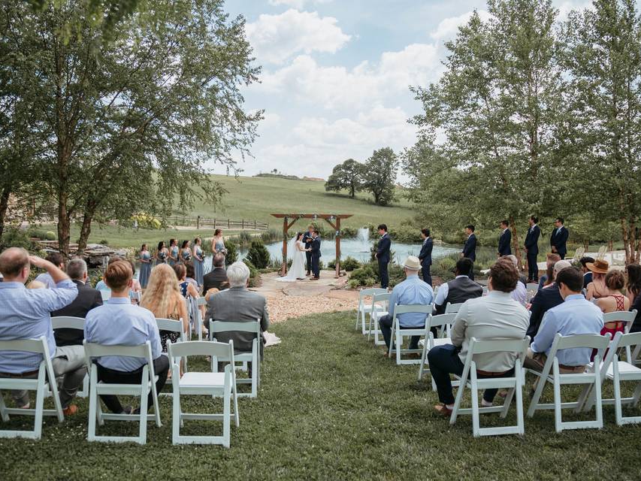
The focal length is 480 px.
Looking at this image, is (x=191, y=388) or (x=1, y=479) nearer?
(x=1, y=479)

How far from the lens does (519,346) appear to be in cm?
400

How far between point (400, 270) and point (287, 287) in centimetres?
411

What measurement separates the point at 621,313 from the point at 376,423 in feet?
9.63

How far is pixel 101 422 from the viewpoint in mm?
4014

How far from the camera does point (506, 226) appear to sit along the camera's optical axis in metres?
14.2

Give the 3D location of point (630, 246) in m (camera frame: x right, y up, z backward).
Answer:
(10.08, -0.18, -15.80)

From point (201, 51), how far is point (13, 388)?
1084 cm

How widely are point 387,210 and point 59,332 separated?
2710 inches

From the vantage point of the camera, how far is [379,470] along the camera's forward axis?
3479 mm

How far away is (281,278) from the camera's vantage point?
18101 mm

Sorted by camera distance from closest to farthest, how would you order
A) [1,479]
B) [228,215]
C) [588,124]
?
[1,479], [588,124], [228,215]

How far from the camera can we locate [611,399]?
4432mm

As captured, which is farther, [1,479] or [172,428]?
[172,428]

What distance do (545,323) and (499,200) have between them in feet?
41.5

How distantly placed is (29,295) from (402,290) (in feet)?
14.1

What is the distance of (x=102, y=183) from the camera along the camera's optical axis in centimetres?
1233

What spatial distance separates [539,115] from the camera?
617 inches

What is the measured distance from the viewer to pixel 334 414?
4530mm

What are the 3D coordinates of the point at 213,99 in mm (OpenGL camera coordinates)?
(-2895, 3818, -12942)

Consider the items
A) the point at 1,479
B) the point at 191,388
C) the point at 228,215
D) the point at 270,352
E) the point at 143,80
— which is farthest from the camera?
the point at 228,215

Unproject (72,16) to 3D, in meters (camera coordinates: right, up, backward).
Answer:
(-4.75, 4.29, -9.09)

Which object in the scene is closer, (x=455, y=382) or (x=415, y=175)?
(x=455, y=382)
